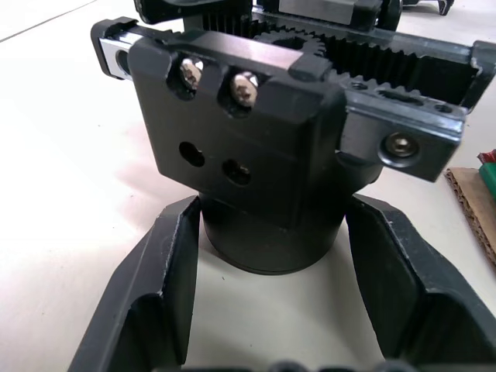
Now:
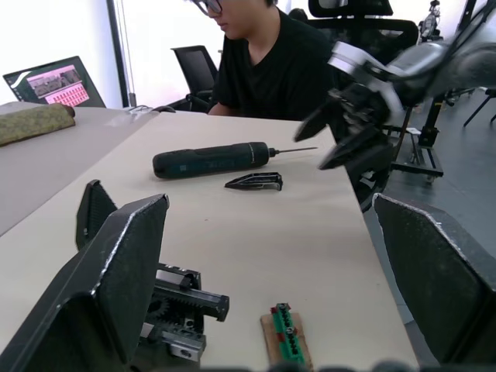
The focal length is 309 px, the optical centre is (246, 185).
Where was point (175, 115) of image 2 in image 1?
out of view
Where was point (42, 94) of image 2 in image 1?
out of view
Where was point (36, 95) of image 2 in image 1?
out of view
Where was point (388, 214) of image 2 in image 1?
on the gripper
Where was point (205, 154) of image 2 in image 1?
out of view
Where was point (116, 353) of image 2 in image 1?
on the gripper
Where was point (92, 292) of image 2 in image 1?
on the gripper
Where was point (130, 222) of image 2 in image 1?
on the gripper
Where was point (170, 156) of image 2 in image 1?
out of view
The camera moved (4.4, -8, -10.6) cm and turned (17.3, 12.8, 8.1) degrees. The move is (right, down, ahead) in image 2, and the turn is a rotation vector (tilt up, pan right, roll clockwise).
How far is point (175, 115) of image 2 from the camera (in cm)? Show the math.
In image 1: out of view, so can't triangulate
Depth ≈ 76.2 cm
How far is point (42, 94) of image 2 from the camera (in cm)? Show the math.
In image 1: out of view, so can't triangulate
Depth ≈ 89.1 cm
